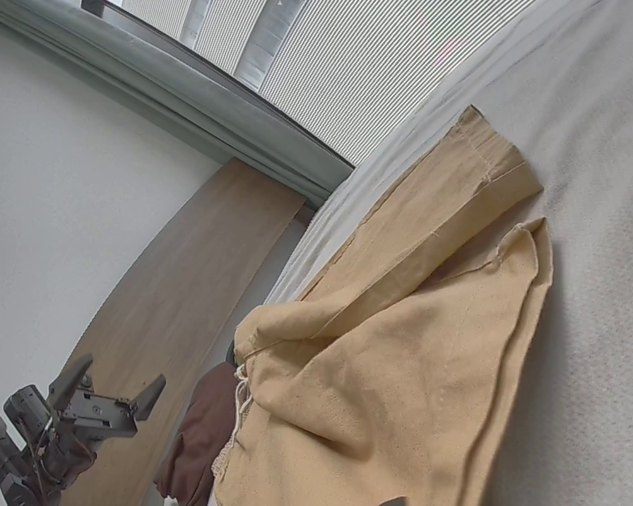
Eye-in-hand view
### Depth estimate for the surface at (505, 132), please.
0.215 metres

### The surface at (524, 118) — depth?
0.202 metres

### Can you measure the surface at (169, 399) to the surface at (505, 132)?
1.091 metres

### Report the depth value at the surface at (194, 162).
1.572 metres

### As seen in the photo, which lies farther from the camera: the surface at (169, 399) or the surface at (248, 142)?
The surface at (248, 142)

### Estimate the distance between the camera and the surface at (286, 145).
1.401 metres

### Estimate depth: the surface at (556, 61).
0.221 metres

